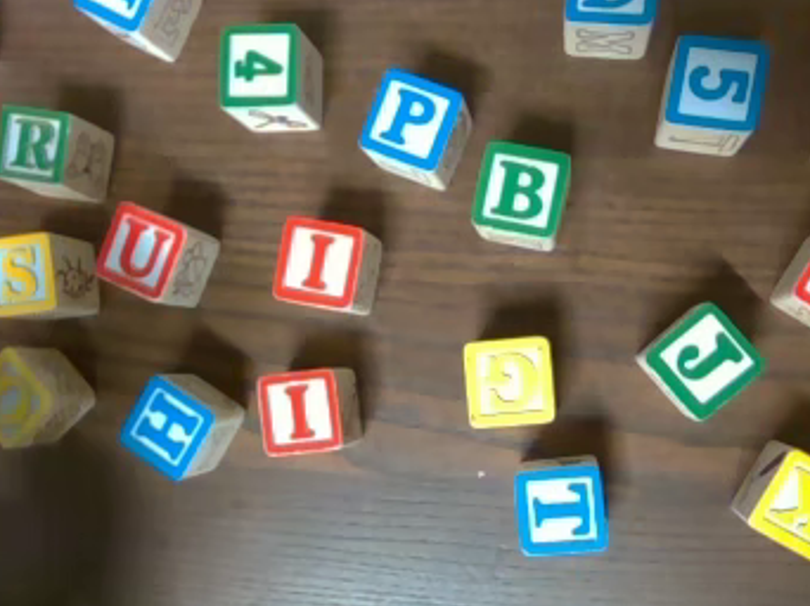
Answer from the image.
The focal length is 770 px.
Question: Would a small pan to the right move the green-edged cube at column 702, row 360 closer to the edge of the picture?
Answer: no

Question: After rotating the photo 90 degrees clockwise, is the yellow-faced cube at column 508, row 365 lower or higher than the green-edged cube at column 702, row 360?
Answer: higher

